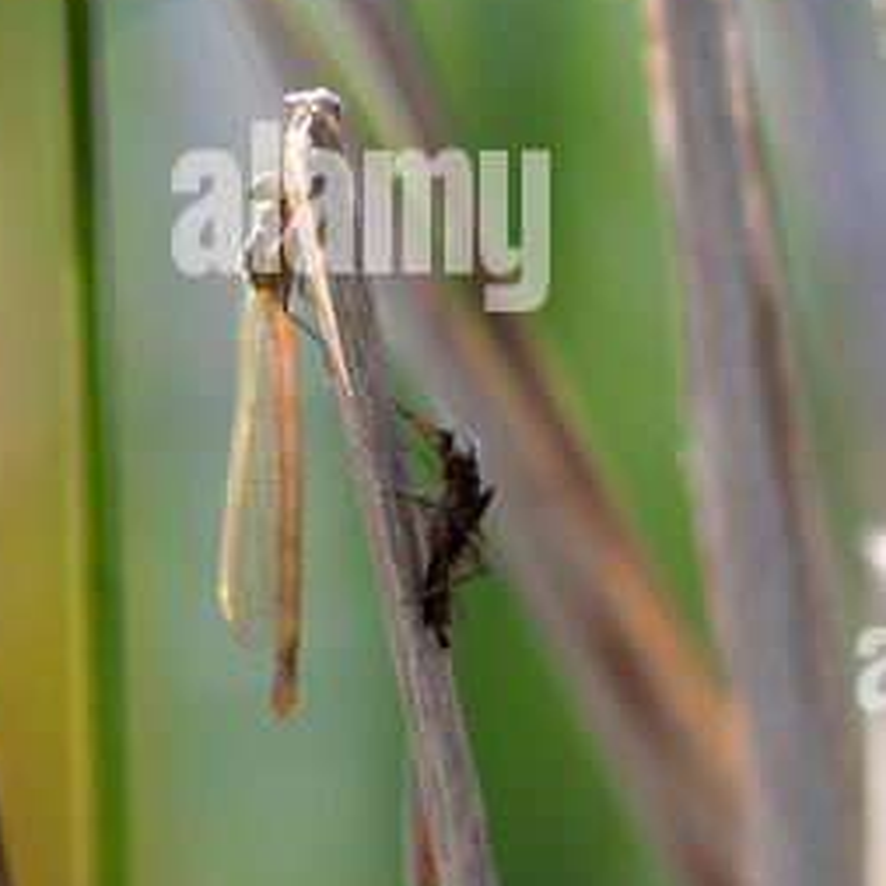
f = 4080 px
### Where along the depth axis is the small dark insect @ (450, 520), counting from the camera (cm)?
27.7 centimeters

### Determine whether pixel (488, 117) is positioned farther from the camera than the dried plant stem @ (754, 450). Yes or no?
Yes

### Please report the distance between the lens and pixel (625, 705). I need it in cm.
34.5 centimeters

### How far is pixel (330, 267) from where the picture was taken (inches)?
10.3 inches

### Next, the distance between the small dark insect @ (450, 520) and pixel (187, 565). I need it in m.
0.171 meters

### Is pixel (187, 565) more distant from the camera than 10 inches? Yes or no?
Yes

